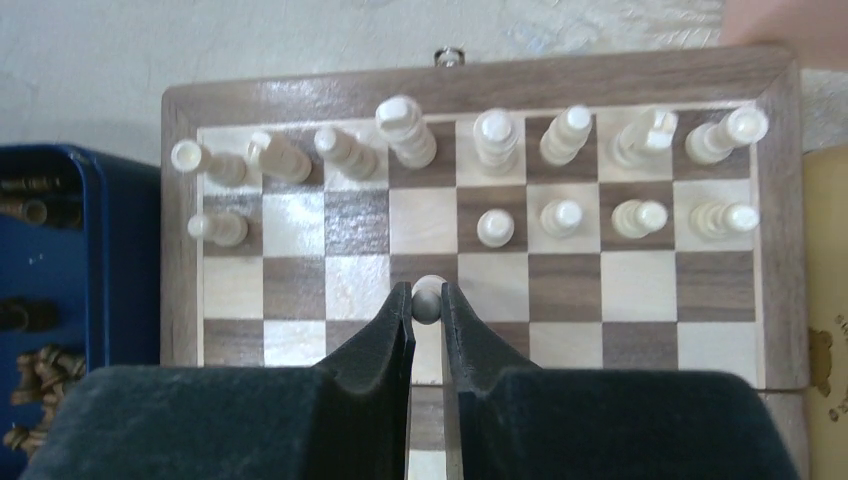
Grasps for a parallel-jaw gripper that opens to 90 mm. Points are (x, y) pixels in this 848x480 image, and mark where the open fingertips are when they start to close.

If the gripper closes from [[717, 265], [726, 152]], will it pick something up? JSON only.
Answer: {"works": false, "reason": "misses"}

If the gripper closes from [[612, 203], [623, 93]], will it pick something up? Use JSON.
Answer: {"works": true}

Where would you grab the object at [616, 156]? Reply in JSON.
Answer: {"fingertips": [[618, 98], [643, 202]]}

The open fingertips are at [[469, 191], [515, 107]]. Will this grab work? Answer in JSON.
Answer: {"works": true}

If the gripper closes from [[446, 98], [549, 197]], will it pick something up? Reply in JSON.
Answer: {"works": false, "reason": "blocked"}

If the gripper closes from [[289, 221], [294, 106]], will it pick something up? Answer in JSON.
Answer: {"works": true}

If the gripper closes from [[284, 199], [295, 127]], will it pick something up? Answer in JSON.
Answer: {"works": true}

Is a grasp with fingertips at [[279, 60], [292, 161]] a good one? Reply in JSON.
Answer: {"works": false, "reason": "misses"}

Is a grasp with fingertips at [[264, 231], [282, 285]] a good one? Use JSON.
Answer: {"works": false, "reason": "misses"}

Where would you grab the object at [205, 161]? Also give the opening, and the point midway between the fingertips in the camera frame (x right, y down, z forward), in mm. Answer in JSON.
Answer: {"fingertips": [[210, 205], [234, 131]], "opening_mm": 36, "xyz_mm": [-97, -36, 199]}

